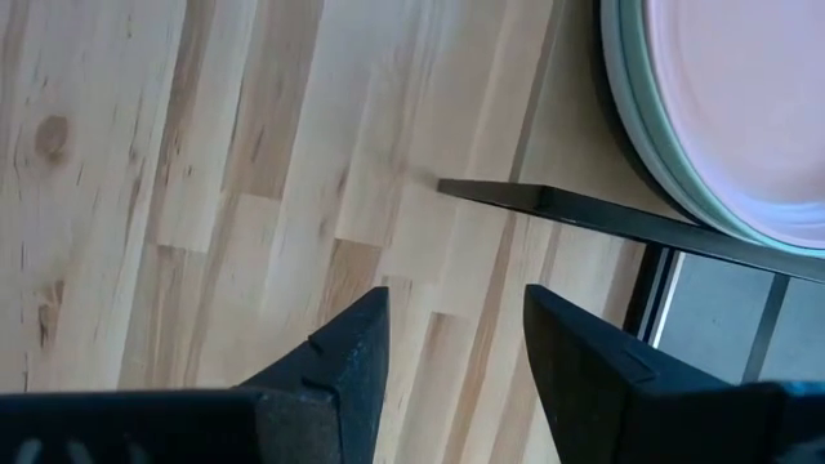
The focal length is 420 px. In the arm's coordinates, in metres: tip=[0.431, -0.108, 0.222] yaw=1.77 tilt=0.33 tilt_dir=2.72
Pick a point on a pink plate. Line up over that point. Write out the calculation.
Pink plate: at (737, 49)
Going straight down, the gripper lands at: (378, 230)
Offset right in the picture ≈ 0.124 m
Offset up in the picture ≈ 0.086 m
Picture right, in the arm's axes = (cos(yaw), sin(yaw)) = (cos(1.77), sin(1.77)) = (-0.198, 0.980)
Picture up, in the arm's axes = (-sin(yaw), cos(yaw)) = (-0.980, -0.198)
Move = offset right × picture right + offset up × picture up = 0.124 × (-0.198, 0.980) + 0.086 × (-0.980, -0.198) = (-0.109, 0.104) m
New position = tip + move = (0.431, -0.108) + (-0.109, 0.104) = (0.322, -0.004) m
Distance to move = √((-0.109)² + 0.104²) = 0.151 m
Lined up already (within 0.02 m)? 0.151 ≥ 0.02, so no
